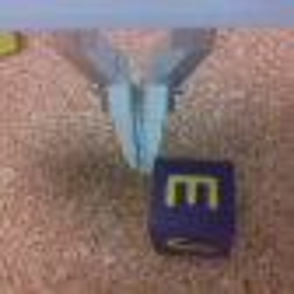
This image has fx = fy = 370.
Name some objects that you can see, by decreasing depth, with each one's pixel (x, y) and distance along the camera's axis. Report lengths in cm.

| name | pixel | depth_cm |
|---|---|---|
| yellow object | [190, 183] | 15.9 |
| purple letter cube | [190, 201] | 15.5 |

